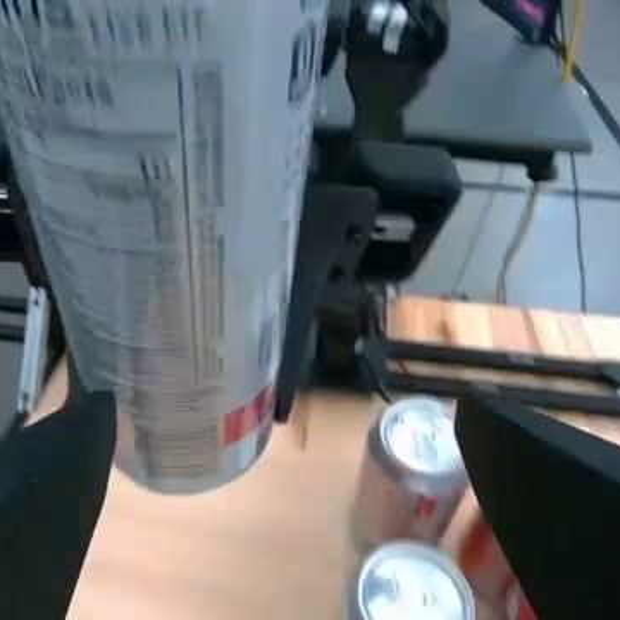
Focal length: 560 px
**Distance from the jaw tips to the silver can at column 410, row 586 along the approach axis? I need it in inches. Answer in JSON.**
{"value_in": 4.5}

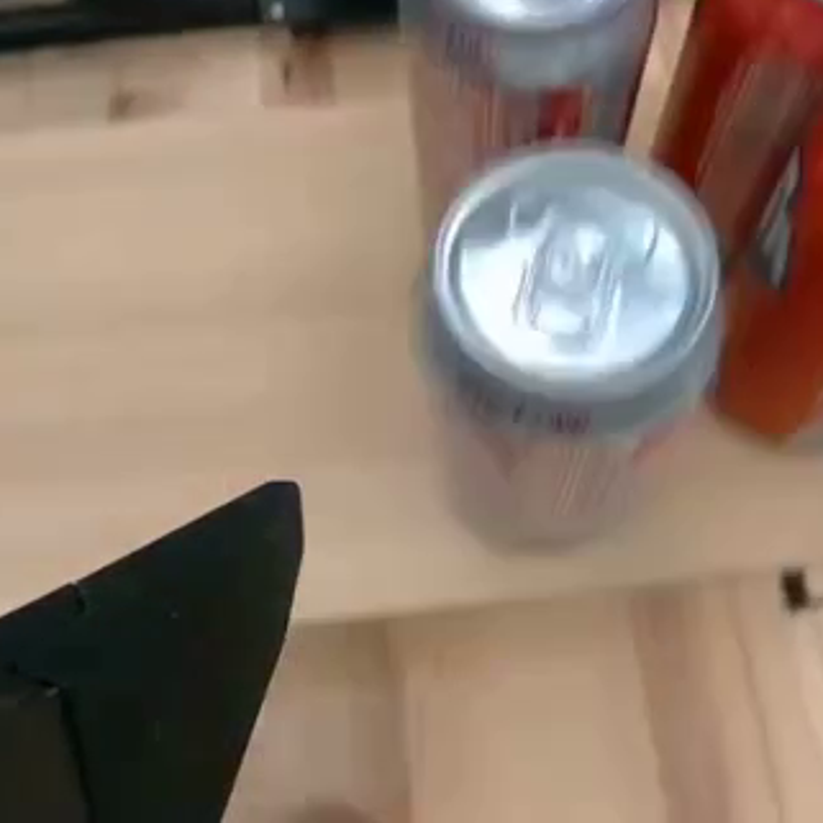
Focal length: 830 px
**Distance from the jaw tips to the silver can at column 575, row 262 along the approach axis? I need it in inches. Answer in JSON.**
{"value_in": 2.8}

